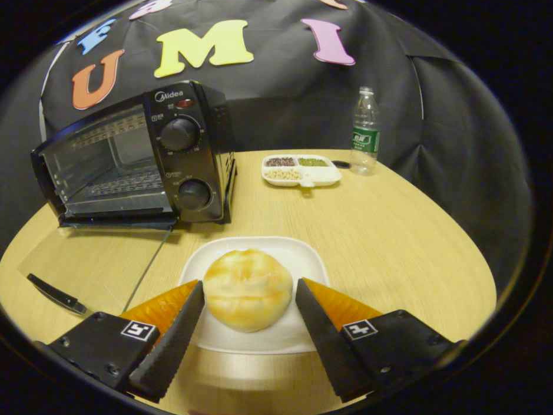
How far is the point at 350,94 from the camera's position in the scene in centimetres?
55.4

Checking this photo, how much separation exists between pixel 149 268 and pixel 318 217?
0.24 meters

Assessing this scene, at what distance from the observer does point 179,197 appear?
0.20 meters

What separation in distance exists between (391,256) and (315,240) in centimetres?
10.6

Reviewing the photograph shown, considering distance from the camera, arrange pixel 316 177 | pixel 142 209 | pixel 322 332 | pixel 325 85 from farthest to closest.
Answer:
pixel 325 85
pixel 316 177
pixel 142 209
pixel 322 332

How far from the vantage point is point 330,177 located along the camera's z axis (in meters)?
0.37

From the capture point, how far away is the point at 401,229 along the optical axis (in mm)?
246

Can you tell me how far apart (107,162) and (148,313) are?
435 mm

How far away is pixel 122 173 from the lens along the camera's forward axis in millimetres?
319

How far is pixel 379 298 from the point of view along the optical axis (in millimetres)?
153

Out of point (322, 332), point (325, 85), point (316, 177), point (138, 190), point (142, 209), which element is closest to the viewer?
point (322, 332)

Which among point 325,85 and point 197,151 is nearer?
point 197,151

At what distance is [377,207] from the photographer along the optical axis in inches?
11.72

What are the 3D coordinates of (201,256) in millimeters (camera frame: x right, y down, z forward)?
(-83, 63, 196)

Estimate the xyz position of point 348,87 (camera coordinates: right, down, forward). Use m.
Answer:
(0.293, -0.501, 0.537)

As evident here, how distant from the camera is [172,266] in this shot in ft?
0.61

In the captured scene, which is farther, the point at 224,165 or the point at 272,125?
the point at 272,125

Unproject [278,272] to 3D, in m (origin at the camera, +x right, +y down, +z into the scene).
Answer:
(0.003, 0.056, 0.137)

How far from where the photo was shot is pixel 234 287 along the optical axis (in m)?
0.12

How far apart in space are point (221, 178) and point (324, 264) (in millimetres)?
165

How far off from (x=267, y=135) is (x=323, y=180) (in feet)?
1.21

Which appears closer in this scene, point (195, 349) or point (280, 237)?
point (195, 349)

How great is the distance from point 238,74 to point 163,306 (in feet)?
2.30
